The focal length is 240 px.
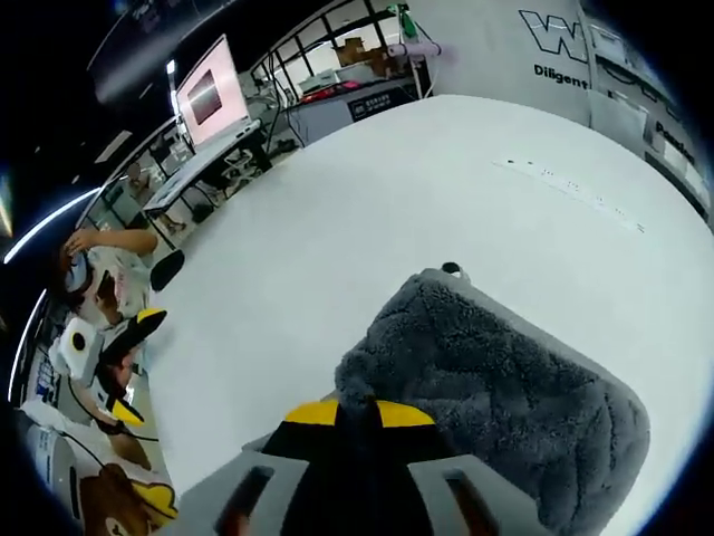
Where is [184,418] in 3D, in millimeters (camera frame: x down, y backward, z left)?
(128, -153, 168)

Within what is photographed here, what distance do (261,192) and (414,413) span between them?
404mm

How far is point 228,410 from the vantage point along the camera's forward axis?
150 mm

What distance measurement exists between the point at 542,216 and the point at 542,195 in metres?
0.04

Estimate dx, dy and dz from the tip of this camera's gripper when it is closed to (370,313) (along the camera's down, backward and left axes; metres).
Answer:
(-0.035, -0.040, 0.003)

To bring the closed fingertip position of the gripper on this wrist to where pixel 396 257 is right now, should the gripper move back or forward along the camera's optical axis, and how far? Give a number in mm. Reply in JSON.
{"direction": "forward", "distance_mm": 64}

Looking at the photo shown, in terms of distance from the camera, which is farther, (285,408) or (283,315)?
(283,315)

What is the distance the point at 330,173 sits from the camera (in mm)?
322

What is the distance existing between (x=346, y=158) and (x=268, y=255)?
0.714 feet

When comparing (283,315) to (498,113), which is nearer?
(283,315)

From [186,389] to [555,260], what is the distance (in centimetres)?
35.6

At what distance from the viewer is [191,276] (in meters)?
0.29

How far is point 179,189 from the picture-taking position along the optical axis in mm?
277

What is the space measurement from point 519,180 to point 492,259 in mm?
141

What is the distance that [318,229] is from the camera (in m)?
0.24

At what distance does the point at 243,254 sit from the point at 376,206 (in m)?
0.17

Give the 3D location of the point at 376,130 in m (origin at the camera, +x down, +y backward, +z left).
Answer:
(-0.319, -0.407, -0.036)

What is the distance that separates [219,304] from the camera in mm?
225

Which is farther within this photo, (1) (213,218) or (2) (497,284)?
(1) (213,218)

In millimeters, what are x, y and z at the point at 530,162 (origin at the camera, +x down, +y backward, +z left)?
(-169, -225, -235)

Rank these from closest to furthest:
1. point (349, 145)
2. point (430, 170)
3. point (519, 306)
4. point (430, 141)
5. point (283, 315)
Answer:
point (519, 306) < point (283, 315) < point (430, 170) < point (430, 141) < point (349, 145)

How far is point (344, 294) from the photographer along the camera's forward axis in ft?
0.61

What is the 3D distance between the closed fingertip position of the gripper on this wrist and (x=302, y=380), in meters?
0.06

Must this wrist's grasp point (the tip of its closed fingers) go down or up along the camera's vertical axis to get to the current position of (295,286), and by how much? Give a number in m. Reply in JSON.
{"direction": "up", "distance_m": 0.054}

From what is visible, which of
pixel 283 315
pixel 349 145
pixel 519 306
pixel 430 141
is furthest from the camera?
pixel 349 145

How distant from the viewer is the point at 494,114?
1.179 feet

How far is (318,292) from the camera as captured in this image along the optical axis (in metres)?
0.19
